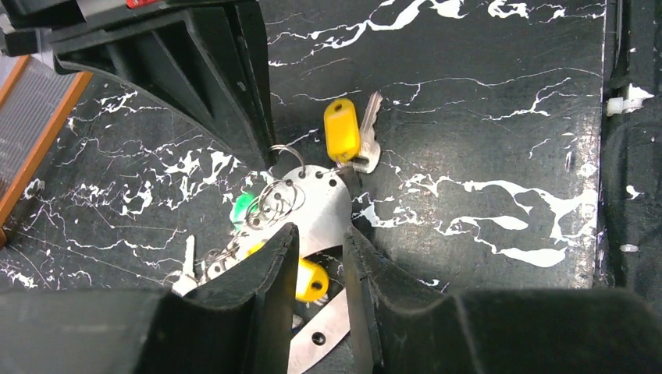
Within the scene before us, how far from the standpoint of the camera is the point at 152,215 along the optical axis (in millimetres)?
286

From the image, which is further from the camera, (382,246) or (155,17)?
(382,246)

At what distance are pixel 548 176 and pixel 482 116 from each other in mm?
46

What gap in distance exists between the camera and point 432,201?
0.187 m

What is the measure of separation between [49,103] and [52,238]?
17.7cm

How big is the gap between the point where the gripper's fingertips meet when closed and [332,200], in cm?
3.3

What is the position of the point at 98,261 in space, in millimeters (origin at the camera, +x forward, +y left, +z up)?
(302, 205, -64)

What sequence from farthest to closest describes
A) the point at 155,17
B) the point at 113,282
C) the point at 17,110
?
the point at 17,110 > the point at 113,282 > the point at 155,17

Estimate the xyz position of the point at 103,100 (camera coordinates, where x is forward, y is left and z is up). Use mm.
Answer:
(369, 245, 99)

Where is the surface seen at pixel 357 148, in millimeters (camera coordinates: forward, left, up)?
(200, -19, 25)

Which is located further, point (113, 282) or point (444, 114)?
point (113, 282)

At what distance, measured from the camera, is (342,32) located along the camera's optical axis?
9.65 inches

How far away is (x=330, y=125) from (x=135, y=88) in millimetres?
111

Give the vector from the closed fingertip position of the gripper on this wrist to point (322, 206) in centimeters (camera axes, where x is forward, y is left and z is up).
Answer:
(2.7, -0.1, 0.9)

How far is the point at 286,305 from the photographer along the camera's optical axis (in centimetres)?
10.8

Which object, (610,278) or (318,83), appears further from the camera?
(318,83)

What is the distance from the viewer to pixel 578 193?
158mm

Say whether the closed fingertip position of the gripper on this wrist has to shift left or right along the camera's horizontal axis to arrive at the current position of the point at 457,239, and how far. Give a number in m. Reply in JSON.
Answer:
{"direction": "right", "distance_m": 0.072}

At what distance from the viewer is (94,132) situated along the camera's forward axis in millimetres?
360

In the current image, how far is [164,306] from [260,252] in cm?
7.3

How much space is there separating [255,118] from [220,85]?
2.3 cm

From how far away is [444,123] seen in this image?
19.5 centimetres

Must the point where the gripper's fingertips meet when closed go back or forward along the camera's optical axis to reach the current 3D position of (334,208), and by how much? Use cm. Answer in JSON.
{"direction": "forward", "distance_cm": 3.0}

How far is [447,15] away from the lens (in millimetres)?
211

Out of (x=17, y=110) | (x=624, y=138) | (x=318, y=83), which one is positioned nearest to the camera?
(x=624, y=138)

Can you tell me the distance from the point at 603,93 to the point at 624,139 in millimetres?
25

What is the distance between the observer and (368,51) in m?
0.231
